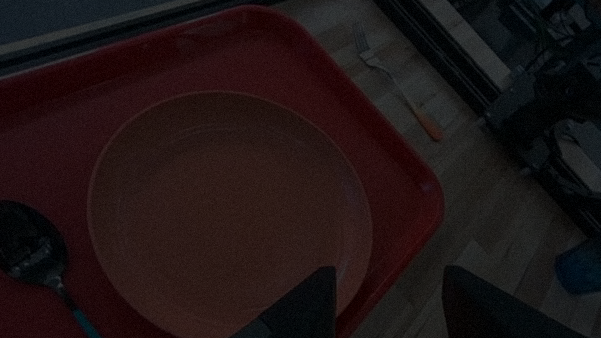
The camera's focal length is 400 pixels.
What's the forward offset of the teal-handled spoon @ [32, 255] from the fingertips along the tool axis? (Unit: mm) Estimated 161 mm.
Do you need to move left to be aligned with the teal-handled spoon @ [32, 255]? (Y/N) Y
